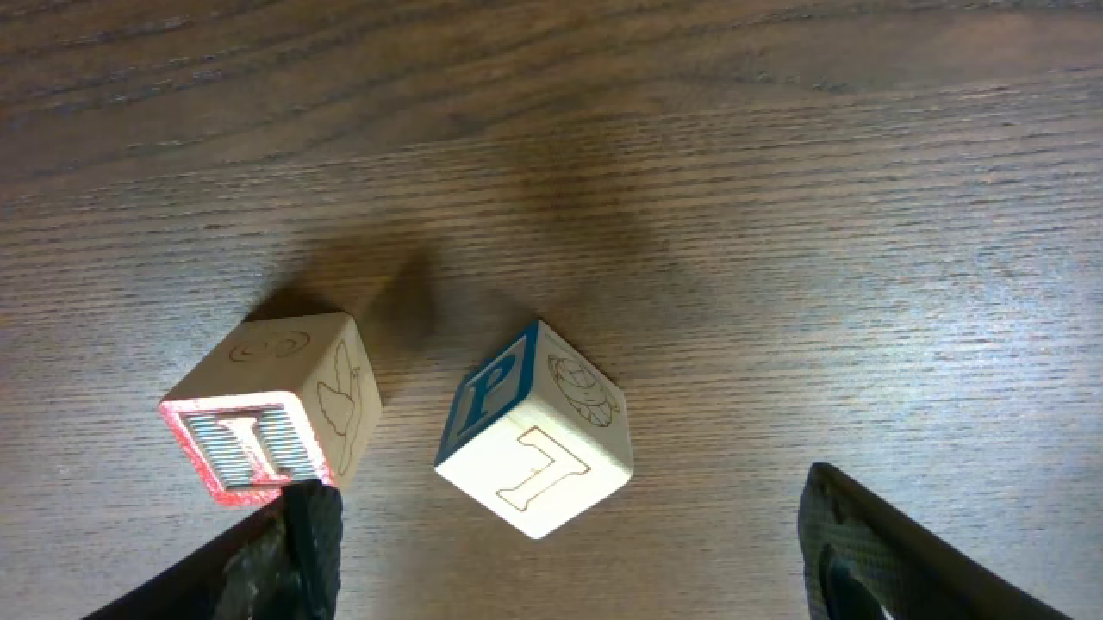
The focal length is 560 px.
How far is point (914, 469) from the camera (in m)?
0.150
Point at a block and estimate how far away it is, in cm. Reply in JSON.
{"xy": [535, 455], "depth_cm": 11.2}
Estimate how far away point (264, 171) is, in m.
0.117
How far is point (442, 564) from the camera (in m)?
0.179
